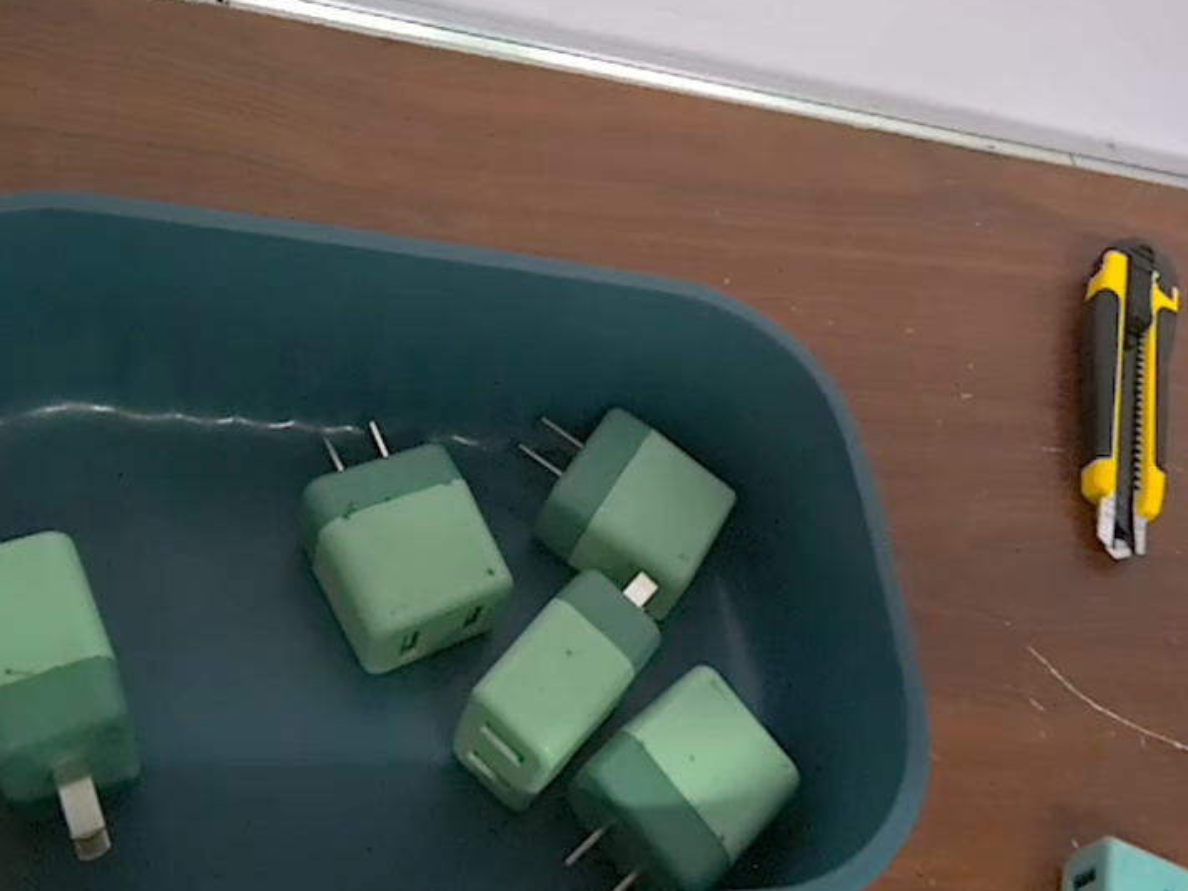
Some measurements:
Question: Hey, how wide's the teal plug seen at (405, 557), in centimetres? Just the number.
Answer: 4.3

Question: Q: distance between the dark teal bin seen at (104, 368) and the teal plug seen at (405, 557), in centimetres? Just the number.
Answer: 9.7

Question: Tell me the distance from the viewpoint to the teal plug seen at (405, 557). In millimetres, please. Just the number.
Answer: 286

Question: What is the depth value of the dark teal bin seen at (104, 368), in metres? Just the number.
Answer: 0.300

